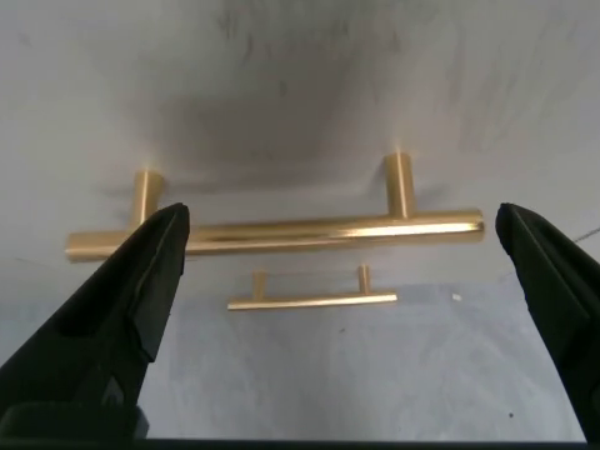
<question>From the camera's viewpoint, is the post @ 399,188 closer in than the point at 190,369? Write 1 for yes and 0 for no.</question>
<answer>1</answer>
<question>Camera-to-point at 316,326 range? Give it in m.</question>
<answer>0.539 m or so.</answer>
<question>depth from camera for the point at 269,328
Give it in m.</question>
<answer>0.545 m from the camera.</answer>
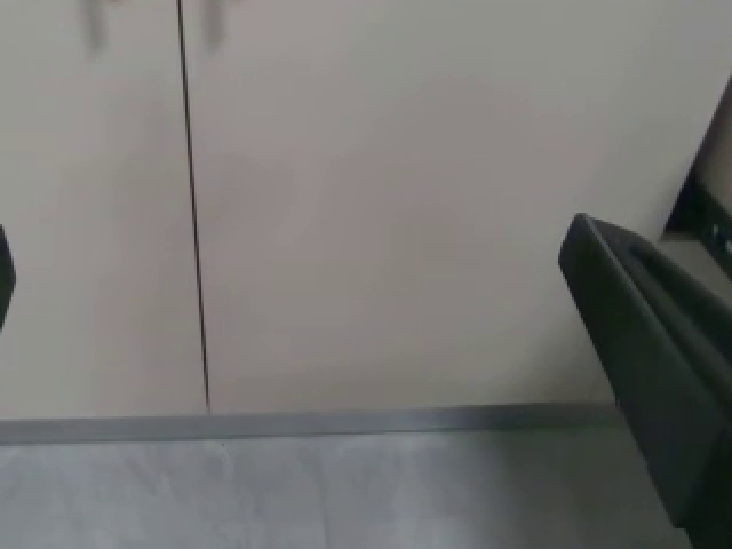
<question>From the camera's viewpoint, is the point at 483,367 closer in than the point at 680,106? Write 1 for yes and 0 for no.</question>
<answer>0</answer>
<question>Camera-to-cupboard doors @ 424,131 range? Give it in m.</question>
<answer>0.577 m or so.</answer>
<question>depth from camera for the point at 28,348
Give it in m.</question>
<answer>0.652 m from the camera.</answer>
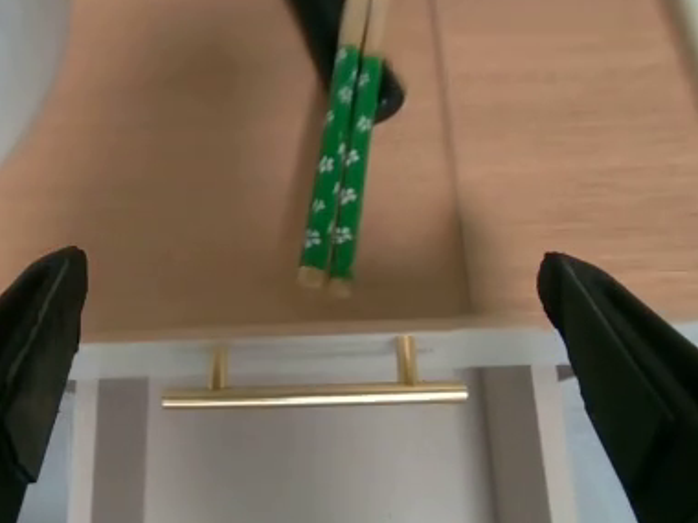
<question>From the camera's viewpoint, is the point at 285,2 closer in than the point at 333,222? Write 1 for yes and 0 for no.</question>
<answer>0</answer>
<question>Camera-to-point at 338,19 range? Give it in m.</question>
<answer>0.200 m or so.</answer>
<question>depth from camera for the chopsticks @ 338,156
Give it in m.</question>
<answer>0.181 m from the camera.</answer>
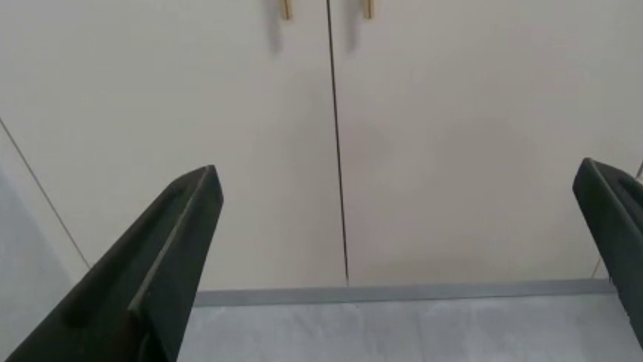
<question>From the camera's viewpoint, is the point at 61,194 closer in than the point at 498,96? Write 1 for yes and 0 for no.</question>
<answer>0</answer>
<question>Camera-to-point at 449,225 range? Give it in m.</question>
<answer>0.675 m or so.</answer>
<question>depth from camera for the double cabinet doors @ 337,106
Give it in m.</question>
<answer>0.561 m from the camera.</answer>
